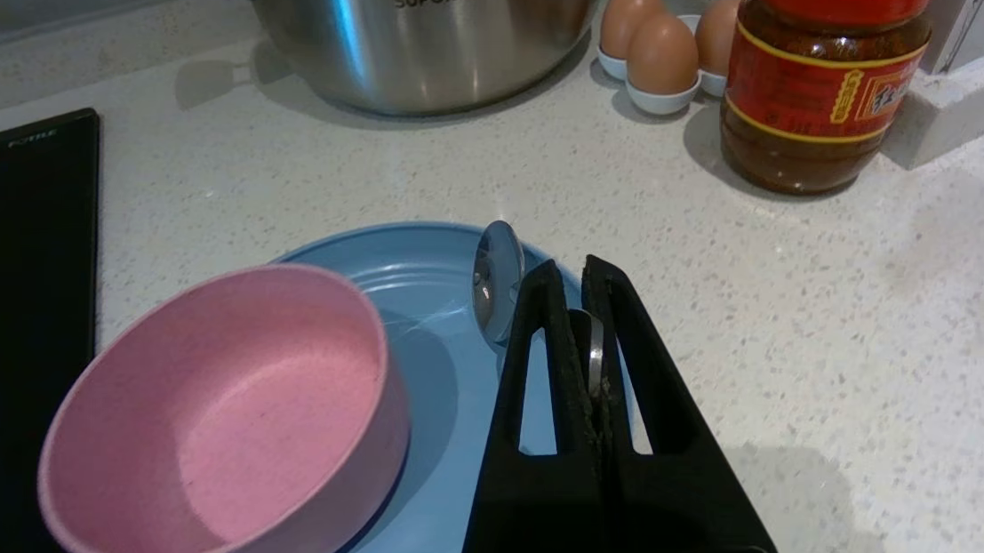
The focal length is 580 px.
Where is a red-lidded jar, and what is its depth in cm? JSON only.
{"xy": [822, 80], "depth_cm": 26.3}
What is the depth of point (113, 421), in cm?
21.0
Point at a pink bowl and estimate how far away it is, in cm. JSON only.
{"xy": [223, 408], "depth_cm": 24.7}
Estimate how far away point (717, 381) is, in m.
0.253
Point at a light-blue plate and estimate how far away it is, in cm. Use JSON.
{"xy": [436, 276], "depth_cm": 29.0}
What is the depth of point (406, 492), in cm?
22.8
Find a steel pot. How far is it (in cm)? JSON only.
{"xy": [419, 35], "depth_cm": 33.6}
